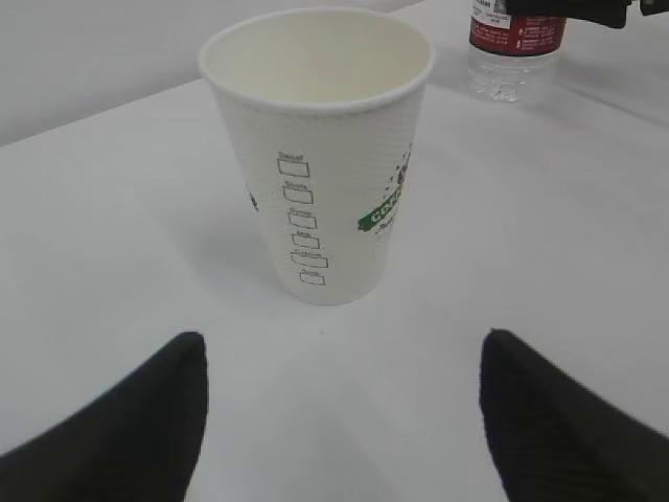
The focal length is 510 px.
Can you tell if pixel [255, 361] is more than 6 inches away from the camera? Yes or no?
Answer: Yes.
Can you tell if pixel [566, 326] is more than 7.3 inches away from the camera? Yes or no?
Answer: Yes.
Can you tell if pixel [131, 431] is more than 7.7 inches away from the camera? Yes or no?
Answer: No.
